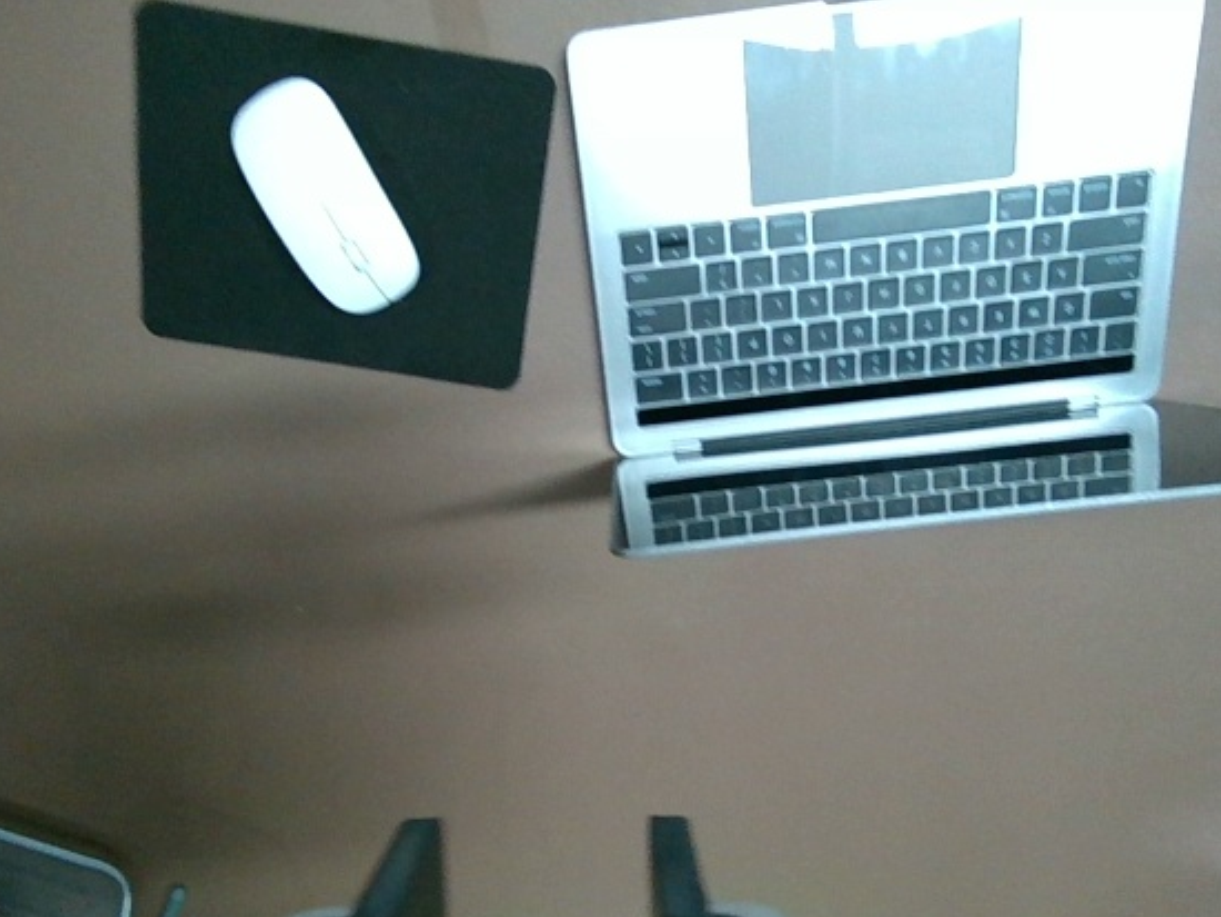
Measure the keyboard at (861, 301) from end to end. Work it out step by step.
True span ≈ 27.3 cm
Edge pixels: (629, 328), (1143, 270)
Apparent span = √((1143 − 629)² + (328 − 270)²) = 517 px
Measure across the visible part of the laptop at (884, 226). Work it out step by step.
True span ≈ 30.4 cm
Edge pixels: (591, 256), (1180, 197)
Apparent span = √((1180 − 591)² + (256 − 197)²) = 592 px
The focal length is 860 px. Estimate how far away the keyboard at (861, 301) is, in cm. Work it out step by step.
Distance from the camera = focal length × true span ÷ apparent span = 860 × 27.3 ÷ 517 = 45.4 cm
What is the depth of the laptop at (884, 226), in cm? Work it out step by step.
Distance from the camera = focal length × true span ÷ apparent span = 860 × 30.4 ÷ 592 = 44.2 cm
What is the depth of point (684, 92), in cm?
42.0
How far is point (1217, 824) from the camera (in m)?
0.579
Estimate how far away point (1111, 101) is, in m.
0.422
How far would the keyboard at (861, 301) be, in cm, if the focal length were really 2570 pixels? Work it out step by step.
Distance from the camera = focal length × true span ÷ apparent span = 2570 × 27.3 ÷ 517 = 135.7 cm
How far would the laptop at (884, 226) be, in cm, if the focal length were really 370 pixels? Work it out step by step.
Distance from the camera = focal length × true span ÷ apparent span = 370 × 30.4 ÷ 592 = 19.0 cm
